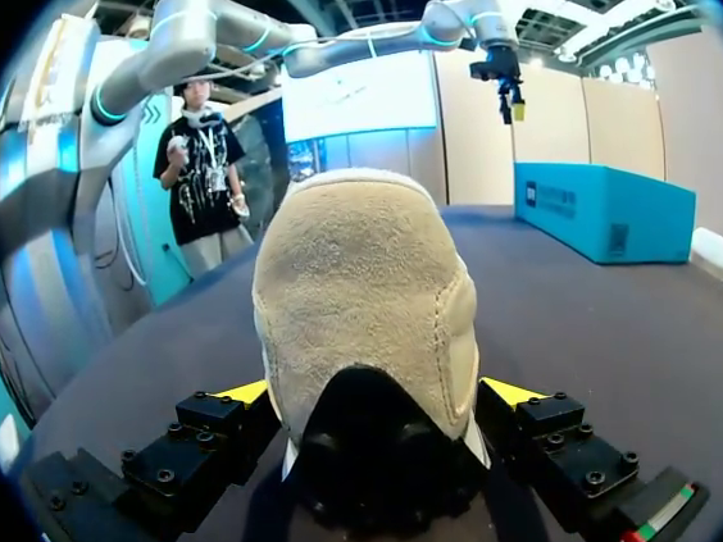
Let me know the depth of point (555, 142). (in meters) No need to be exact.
Close to 1.67 meters.

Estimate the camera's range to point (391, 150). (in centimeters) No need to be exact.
About 186 centimeters.

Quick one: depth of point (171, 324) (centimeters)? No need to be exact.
It's roughly 27 centimeters from the lens.

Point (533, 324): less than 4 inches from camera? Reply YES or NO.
NO.

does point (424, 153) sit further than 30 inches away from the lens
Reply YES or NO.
YES.

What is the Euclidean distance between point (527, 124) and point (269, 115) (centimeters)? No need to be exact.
approx 223 centimeters

